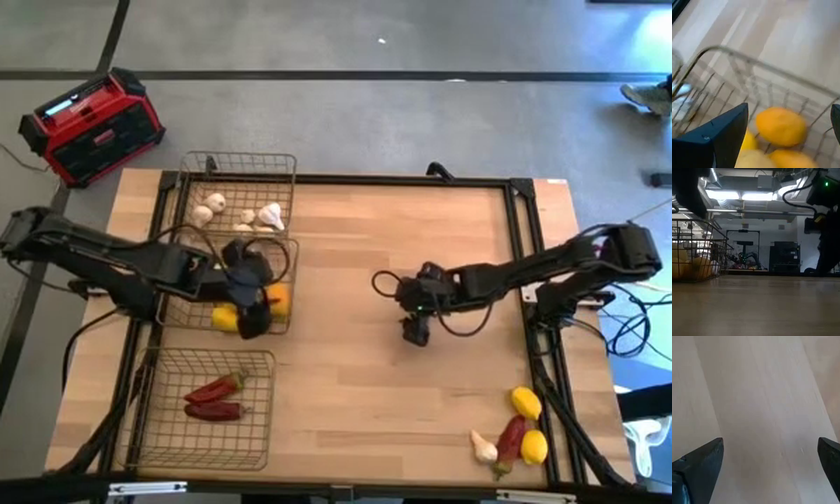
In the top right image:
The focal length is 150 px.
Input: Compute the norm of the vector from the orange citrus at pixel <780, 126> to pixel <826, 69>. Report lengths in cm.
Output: 15.3
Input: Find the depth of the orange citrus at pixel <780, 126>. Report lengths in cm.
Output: 21.1
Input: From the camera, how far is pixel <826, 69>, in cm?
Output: 28.2
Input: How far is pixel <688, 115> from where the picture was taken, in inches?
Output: 11.6
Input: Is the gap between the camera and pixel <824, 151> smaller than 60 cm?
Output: yes
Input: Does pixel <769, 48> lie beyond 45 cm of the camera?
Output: no
